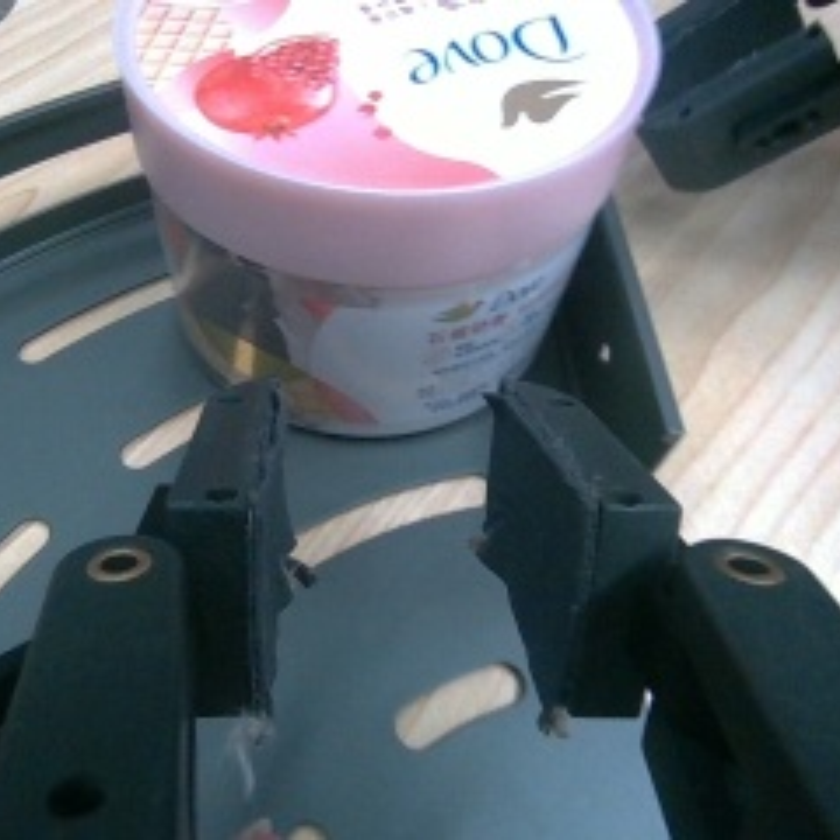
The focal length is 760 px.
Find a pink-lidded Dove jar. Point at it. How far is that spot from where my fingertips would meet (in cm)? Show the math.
Where the fingertips would meet: at (383, 471), depth ≈ 11.4 cm
Pink-lidded Dove jar: at (383, 138), depth ≈ 11.9 cm
Ahead = object depth - fingertip depth = 11.9 - 11.4 = 0.5 cm
Right of the fingertips ≈ 0.0 cm
Down from the fingertips ≈ -5.2 cm
Distance = √(ahead² + right² + down²) = √(0.5² + 0.0² + (-5.2)²) = 5.2 cm
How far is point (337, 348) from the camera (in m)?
0.143
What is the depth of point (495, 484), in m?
0.104
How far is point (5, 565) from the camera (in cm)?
15.5
